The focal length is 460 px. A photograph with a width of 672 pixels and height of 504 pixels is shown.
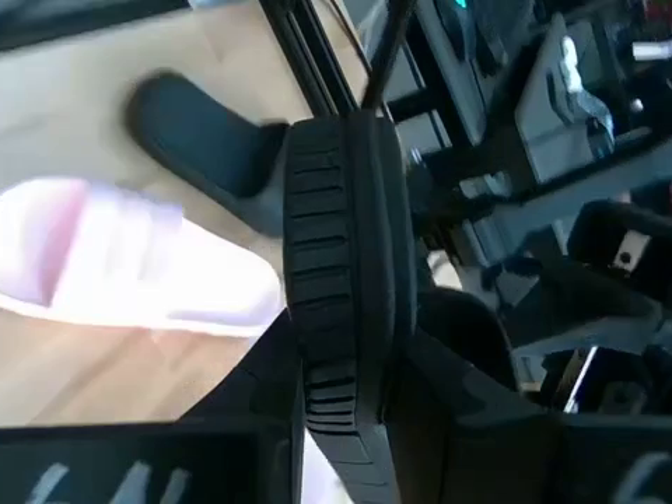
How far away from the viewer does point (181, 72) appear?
0.423m

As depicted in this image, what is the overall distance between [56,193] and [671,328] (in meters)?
0.380

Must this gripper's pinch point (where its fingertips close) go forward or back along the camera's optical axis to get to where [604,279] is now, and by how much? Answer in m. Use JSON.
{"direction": "forward", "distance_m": 0.151}

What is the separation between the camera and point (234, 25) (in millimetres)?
489

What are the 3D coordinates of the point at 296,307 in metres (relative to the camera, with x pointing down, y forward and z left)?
(0.010, 0.083, 0.007)

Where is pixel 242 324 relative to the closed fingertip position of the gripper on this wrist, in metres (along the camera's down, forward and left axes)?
(0.046, 0.291, 0.086)

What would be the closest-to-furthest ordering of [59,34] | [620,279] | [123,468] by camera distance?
1. [123,468]
2. [620,279]
3. [59,34]

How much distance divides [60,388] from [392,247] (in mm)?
311

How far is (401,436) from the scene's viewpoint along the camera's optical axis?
0.079 meters

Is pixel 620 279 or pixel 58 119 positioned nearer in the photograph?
pixel 620 279

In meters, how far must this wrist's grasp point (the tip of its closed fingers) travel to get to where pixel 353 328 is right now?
0.028

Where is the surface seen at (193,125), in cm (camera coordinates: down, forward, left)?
(-11.2, 39.1, 12.6)

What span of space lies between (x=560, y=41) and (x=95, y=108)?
108.0 cm

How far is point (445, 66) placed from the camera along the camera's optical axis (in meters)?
0.778

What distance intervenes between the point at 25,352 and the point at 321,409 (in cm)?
28.7

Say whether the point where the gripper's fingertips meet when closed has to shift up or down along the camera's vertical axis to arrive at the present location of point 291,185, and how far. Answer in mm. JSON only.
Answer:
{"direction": "up", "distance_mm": 32}

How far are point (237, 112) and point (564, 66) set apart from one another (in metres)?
0.913

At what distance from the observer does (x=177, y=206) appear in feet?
1.099

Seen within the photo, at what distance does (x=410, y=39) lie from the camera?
77.2 cm

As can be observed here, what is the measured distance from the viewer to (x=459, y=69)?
805mm

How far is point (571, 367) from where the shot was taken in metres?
0.252

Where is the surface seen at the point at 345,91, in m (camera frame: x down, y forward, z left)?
(-0.210, 0.598, -0.011)

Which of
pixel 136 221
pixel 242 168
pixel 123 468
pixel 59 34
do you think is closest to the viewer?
pixel 123 468

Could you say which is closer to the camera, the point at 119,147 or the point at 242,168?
the point at 119,147

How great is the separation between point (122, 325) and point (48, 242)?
8.0 centimetres

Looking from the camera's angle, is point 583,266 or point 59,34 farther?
point 59,34

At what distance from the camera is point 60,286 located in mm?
274
